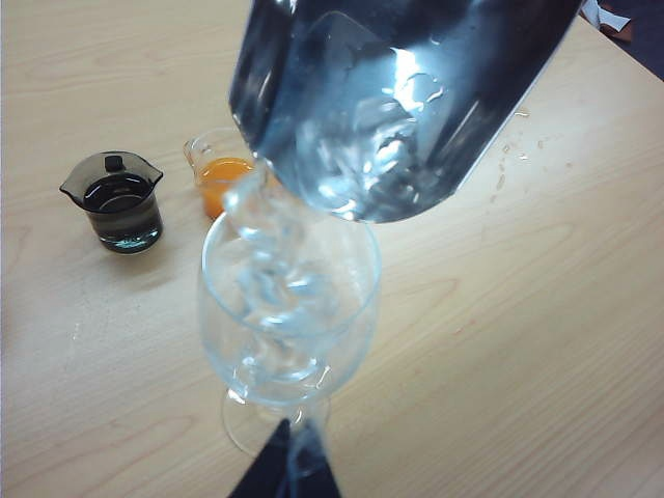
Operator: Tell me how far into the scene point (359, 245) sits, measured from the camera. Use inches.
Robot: approximately 16.4 inches
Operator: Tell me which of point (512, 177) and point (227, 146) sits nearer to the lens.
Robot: point (227, 146)
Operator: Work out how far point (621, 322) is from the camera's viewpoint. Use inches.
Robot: approximately 16.5 inches
